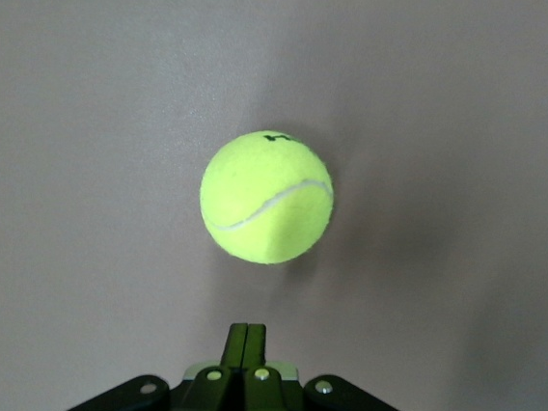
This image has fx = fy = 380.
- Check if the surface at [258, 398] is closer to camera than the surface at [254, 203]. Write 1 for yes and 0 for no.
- 1
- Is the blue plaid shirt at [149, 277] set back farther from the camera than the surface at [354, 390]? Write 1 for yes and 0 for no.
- I don't see a blue plaid shirt.
